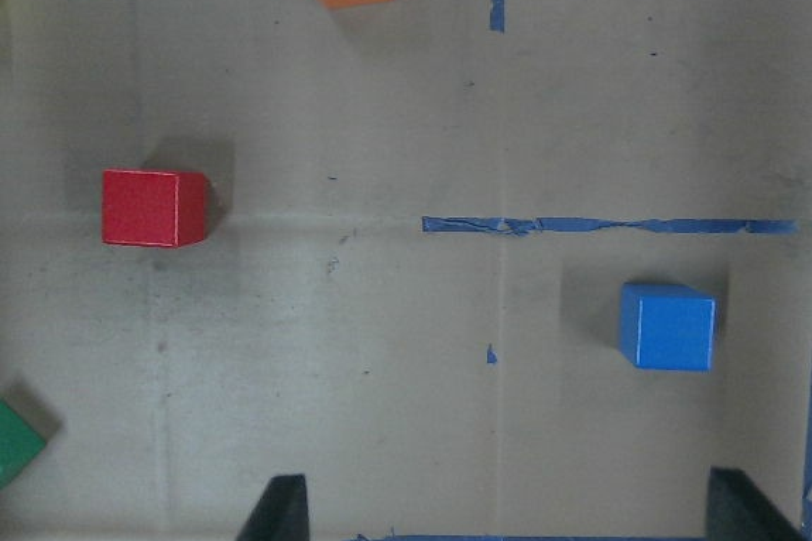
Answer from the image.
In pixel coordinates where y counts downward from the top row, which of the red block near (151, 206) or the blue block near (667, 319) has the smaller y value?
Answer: the red block
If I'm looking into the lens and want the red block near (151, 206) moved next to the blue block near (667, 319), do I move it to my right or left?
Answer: left
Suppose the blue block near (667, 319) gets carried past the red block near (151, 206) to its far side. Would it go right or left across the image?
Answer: left
